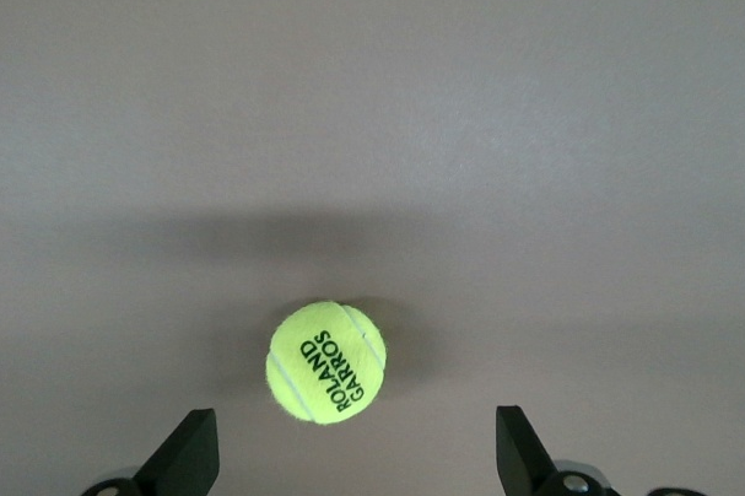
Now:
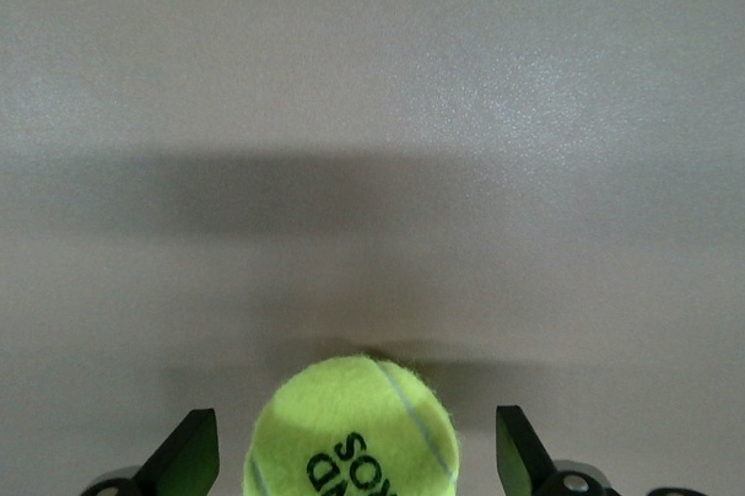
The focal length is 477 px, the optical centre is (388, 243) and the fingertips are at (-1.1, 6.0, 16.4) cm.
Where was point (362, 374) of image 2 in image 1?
[329, 306]
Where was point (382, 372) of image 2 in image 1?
[340, 307]
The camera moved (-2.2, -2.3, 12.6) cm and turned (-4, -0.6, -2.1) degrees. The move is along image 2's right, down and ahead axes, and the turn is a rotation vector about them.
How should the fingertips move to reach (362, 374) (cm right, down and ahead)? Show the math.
In image 1: (329, 306)
Lens distortion: small
With the camera's turn undone = (329, 306) rotated by (4, 0.6, 2.1) degrees = (333, 270)
Parallax in y = 270 - 374 = -104 px
Pixels from centre = 270 - 243 = 27 px
Depth = (focal length * move down - pixels from centre * move ahead) / parallax = (477 * (-2.3) - 27 * 12.6) / (-104) = (-1097.1 - 340.2) / (-104) = -1437.3 / (-104) = 13.8 cm
Right of the camera = (x - centre x) * depth / focal length = (362 - 388) * 13.8 / 477 = -0.8 cm
Down from the camera = (y - centre y) * depth / focal length = (374 - 243) * 13.8 / 477 = 3.8 cm
Offset = (right, down, depth) - fingertips = (-0.8, 3.8, 13.8) - (-1.1, 6.0, 16.4) = (0.3, -2.2, -2.6) cm
Would the fingertips close on that exact spot? no
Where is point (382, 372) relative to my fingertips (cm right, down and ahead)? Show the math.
In image 1: (340, 307)
Lens distortion: small
With the camera's turn undone = (340, 307) rotated by (4, 0.6, 2.1) degrees = (344, 272)
Parallax in y = 272 - 372 = -100 px
Pixels from centre = 272 - 243 = 29 px
Depth = (focal length * move down - pixels from centre * move ahead) / parallax = (477 * (-2.3) - 29 * 12.6) / (-100) = (-1097.1 - 365.4) / (-100) = -1462.5 / (-100) = 14.6 cm
Right of the camera = (x - centre x) * depth / focal length = (382 - 388) * 14.6 / 477 = -0.2 cm
Down from the camera = (y - centre y) * depth / focal length = (372 - 243) * 14.6 / 477 = 3.9 cm
Offset = (right, down, depth) - fingertips = (-0.2, 3.9, 14.6) - (-1.1, 6.0, 16.4) = (0.9, -2.1, -1.8) cm
Would the fingertips close on that exact spot? no
